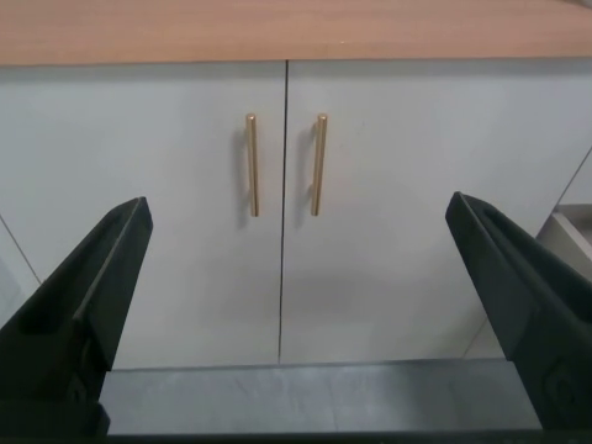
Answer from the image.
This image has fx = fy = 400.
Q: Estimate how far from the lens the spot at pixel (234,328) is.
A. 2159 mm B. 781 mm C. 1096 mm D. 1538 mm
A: B.
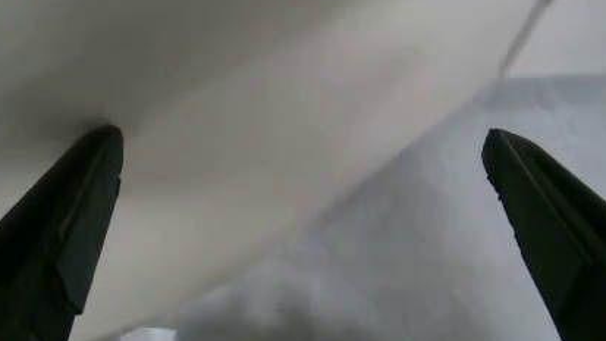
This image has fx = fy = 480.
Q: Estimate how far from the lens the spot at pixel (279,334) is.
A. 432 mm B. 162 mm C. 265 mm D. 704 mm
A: D.
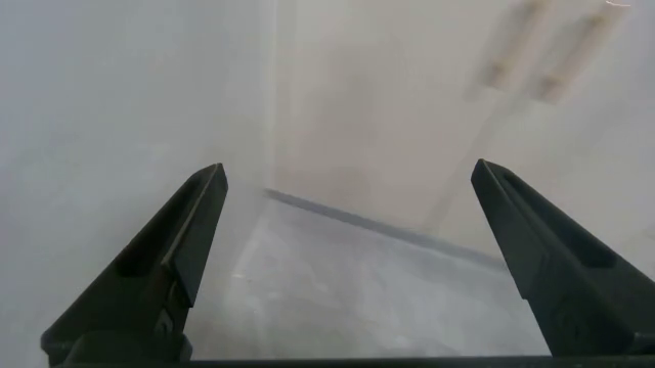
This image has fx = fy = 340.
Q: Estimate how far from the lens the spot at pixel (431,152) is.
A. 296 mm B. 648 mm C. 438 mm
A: B.
